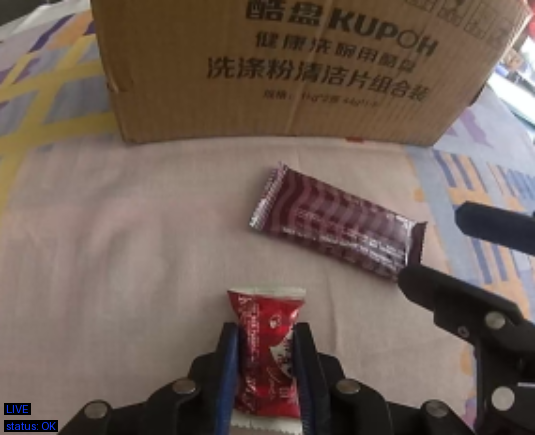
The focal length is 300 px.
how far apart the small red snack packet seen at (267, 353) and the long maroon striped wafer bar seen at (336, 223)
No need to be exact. 8 centimetres.
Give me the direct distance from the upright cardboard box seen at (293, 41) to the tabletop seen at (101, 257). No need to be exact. 14 centimetres.
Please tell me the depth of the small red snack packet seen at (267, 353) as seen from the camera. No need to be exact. 10 centimetres.
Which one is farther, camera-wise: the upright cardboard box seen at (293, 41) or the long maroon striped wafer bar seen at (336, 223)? The long maroon striped wafer bar.
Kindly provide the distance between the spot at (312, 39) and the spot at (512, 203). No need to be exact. 24 centimetres.
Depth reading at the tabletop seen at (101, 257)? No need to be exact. 13 centimetres.
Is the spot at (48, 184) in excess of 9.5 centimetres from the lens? Yes.
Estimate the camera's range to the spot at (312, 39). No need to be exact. 12 centimetres.
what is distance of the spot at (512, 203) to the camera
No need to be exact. 21 centimetres.
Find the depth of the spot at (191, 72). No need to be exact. 13 centimetres.
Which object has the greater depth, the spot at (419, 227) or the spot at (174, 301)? The spot at (419, 227).
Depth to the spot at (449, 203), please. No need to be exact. 19 centimetres.
